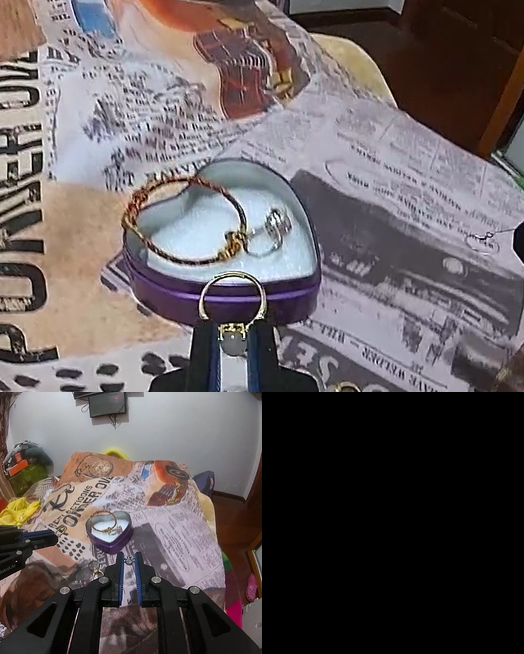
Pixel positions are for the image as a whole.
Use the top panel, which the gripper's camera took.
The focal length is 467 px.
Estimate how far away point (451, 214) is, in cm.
30.0
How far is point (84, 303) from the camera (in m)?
0.232
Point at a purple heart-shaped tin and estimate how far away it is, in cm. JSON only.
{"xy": [227, 294], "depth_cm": 21.3}
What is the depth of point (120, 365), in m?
0.208
